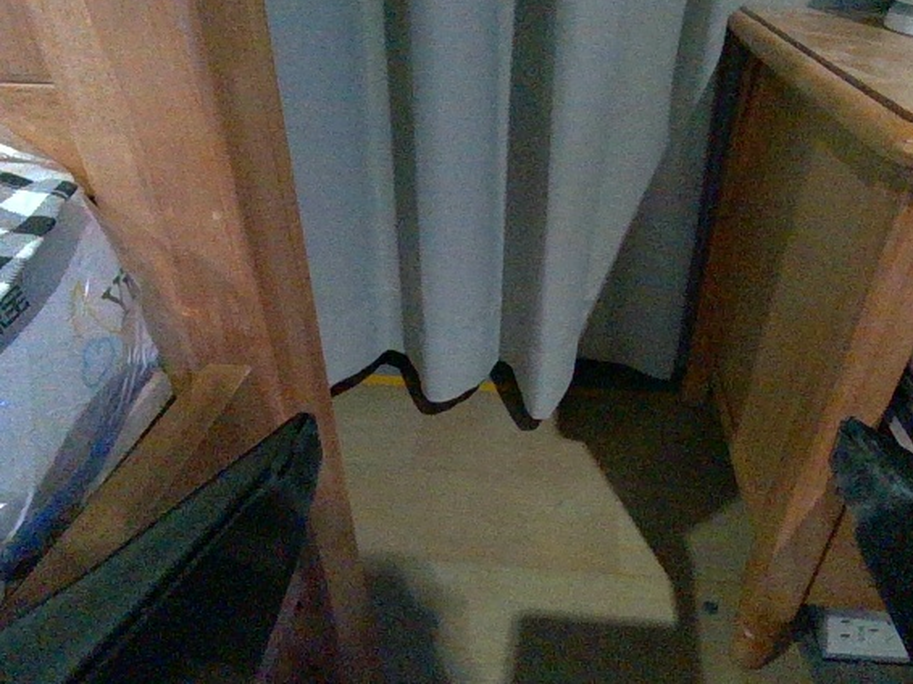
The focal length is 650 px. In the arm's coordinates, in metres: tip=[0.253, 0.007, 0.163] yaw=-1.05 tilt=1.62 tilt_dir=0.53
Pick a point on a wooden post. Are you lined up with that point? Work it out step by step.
Wooden post: at (212, 200)
Going straight down, the gripper lands: below the image
Offset right in the image ≈ -0.142 m
Offset up in the image ≈ 0.191 m
Image right, in the arm's axes = (cos(yaw), sin(yaw)) = (cos(-1.05), sin(-1.05)) = (0.498, -0.867)
Image up, in the arm's axes = (-sin(yaw), cos(yaw)) = (0.867, 0.498)
Move = offset right × image right + offset up × image up = -0.142 × (0.498, -0.867) + 0.191 × (0.867, 0.498) = (0.095, 0.218) m
Target = tip + move = (0.253, 0.007) + (0.095, 0.218) = (0.348, 0.225) m
Length of the move = √(0.095² + 0.218²) = 0.238 m
Lined up (within 0.02 m)? 0.238 ≥ 0.02, so no
